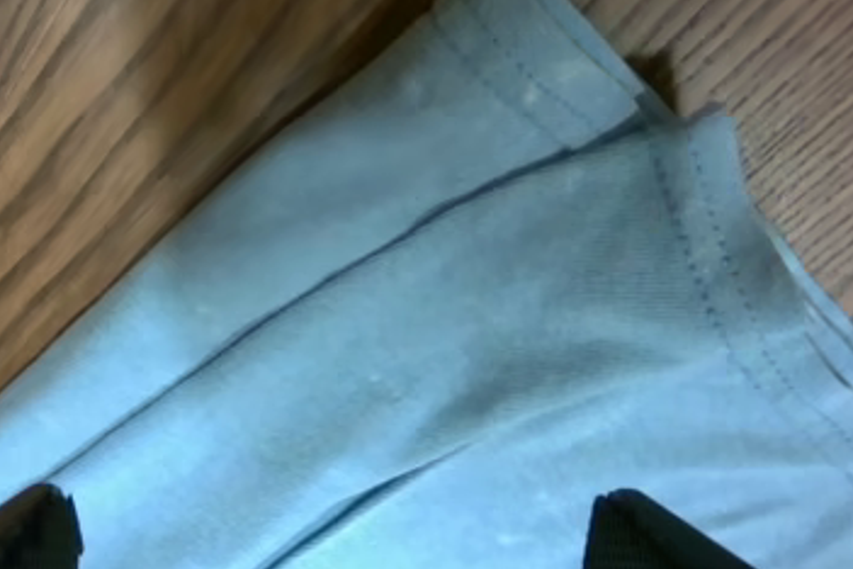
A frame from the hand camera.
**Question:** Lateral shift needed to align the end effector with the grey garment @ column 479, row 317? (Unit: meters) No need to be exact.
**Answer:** Right: 0.03 meters

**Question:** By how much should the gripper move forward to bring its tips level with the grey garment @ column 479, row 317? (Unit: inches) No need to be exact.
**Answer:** 3 inches

